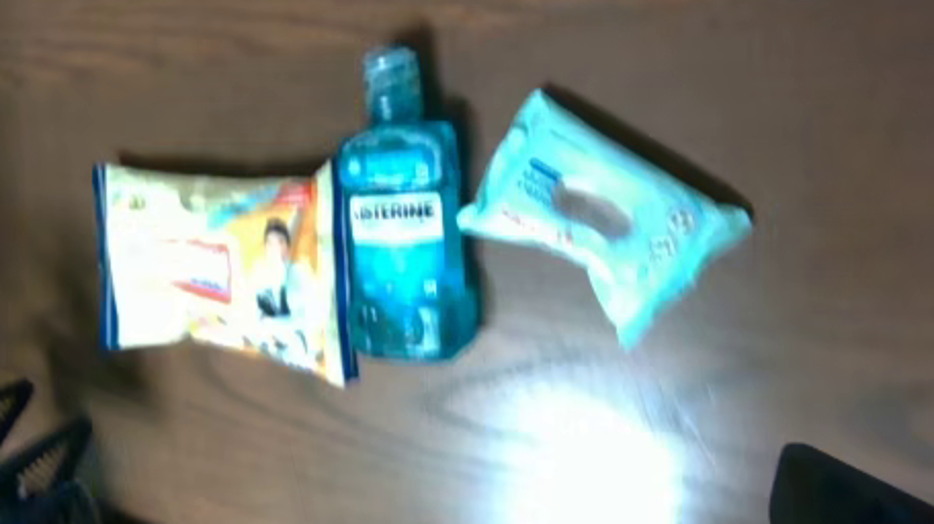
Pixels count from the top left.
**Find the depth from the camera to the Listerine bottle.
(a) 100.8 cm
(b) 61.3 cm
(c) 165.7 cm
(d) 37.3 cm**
d

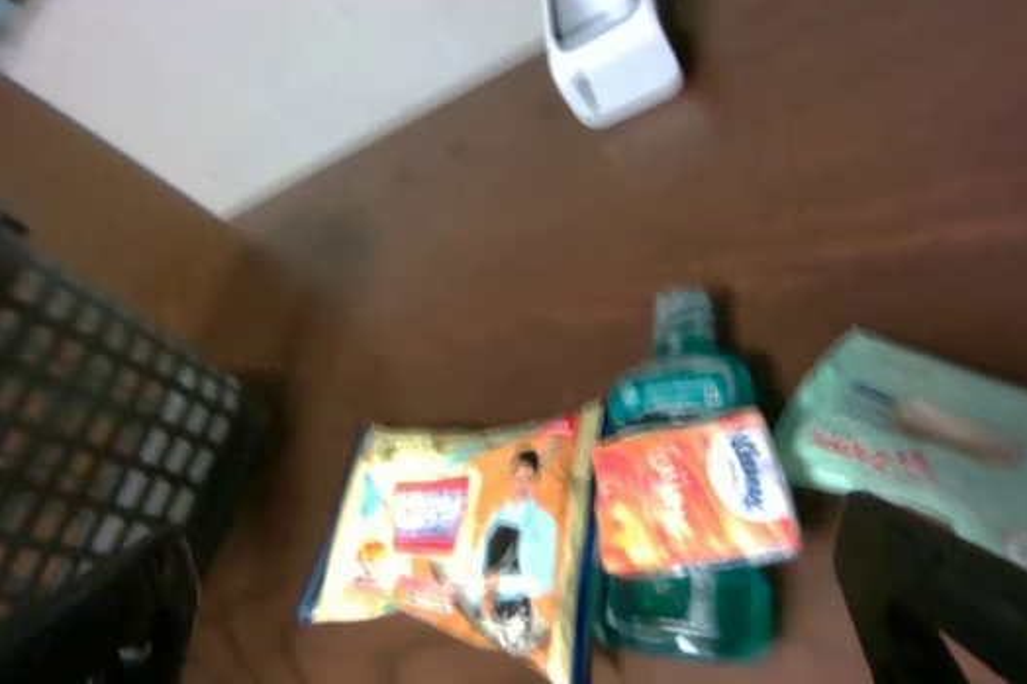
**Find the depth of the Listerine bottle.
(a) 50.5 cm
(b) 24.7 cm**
b

